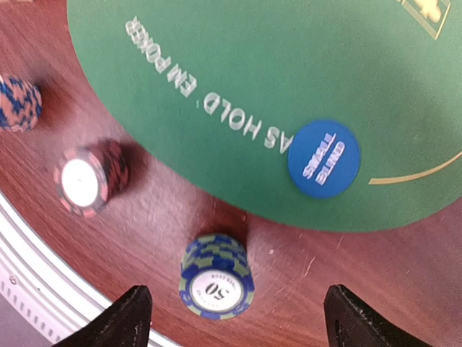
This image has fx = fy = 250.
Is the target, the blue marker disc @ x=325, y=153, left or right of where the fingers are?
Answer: Right
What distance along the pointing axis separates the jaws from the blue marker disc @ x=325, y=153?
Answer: Approximately 75 millimetres
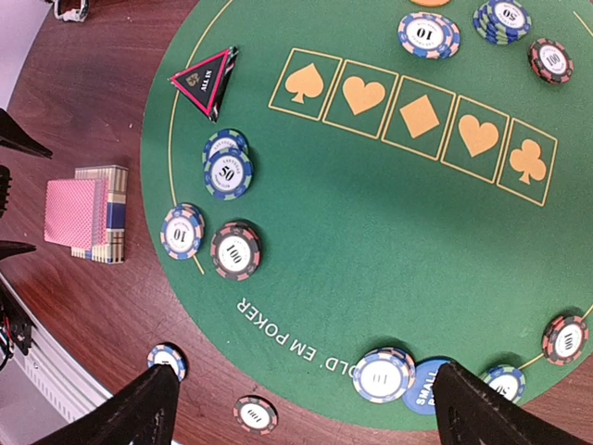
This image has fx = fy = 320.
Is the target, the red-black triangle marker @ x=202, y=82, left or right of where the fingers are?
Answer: Left
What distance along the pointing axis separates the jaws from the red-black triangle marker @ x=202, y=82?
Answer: Approximately 201 millimetres
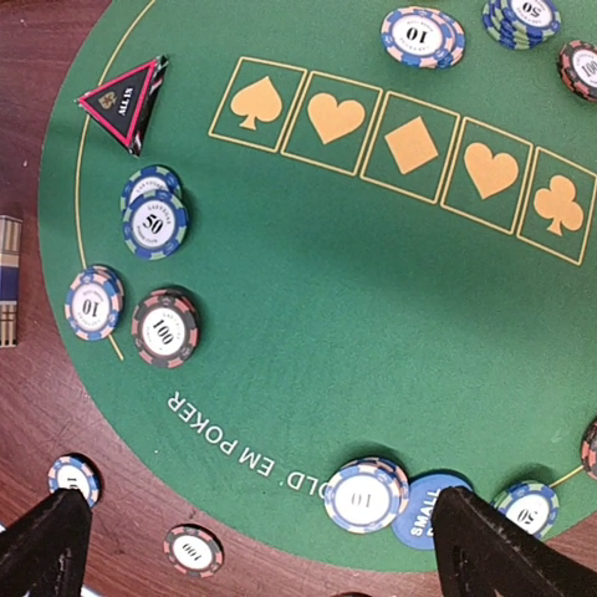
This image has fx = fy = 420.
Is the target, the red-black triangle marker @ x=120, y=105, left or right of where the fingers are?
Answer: Left
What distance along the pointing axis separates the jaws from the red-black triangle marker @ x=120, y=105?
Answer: Approximately 201 millimetres
